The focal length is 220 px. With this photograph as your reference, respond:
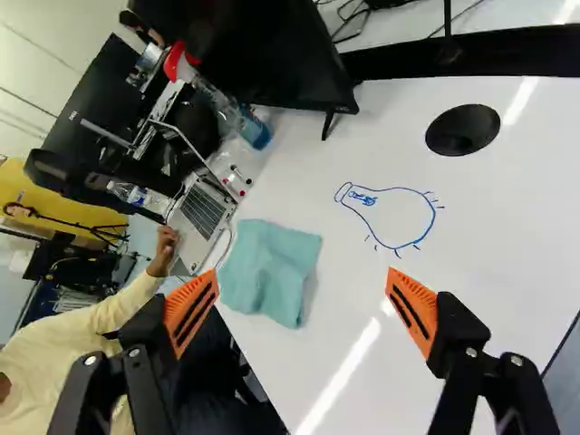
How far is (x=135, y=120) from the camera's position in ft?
5.276

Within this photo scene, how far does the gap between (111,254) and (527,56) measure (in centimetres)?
391.9

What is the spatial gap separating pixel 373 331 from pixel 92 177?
1.439 metres

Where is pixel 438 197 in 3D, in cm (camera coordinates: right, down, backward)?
(19.4, -4.0, -30.3)

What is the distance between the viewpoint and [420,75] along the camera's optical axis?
39.1 cm

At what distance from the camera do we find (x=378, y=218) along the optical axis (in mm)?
343

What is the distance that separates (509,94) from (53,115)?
5945mm

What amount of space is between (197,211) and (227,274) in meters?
0.299

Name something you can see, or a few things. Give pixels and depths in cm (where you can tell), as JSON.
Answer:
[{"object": "spray bottle", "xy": [246, 123], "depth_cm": 55.6}, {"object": "black cable grommet", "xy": [462, 130]}, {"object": "blue light-bulb drawing", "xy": [395, 217], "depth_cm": 32.7}, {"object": "monitor", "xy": [263, 54], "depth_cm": 37.9}, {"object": "laptop", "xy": [201, 209], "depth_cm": 66.9}, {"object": "towel", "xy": [266, 266], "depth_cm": 39.6}]

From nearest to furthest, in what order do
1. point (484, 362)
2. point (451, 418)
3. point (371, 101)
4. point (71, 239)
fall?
point (451, 418)
point (484, 362)
point (371, 101)
point (71, 239)

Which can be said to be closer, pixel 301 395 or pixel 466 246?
pixel 466 246

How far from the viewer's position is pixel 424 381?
242 mm

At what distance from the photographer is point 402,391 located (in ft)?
0.819

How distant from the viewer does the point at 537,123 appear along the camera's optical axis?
0.260 meters

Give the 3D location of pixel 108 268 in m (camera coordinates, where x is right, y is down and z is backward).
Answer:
(-2.569, 0.581, -2.887)

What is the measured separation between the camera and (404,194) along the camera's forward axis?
1.088 ft

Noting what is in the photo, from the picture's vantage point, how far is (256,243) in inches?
17.73

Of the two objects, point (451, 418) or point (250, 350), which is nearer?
point (451, 418)
